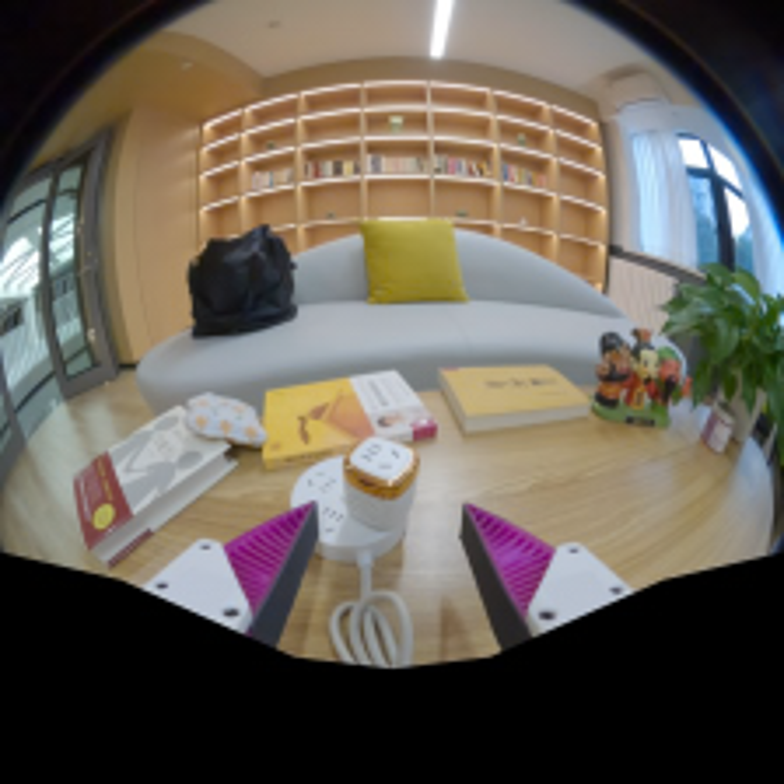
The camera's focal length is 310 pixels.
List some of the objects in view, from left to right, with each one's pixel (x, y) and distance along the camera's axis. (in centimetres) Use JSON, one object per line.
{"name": "white power strip", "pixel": [201, 579], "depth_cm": 6.7}
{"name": "patterned cloth pouch", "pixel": [211, 414], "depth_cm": 29.2}
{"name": "black bag", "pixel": [236, 285], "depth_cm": 77.1}
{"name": "yellow book", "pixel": [313, 421], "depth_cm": 35.4}
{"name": "white power strip", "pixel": [341, 537], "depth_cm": 20.6}
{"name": "yellow pillow", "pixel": [407, 260], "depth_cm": 111.5}
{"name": "yellow book", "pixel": [498, 397], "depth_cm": 38.6}
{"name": "gray sofa", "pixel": [523, 306], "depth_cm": 120.1}
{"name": "white power strip", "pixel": [575, 582], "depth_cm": 6.9}
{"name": "colorful cartoon figurine", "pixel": [638, 383], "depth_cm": 35.8}

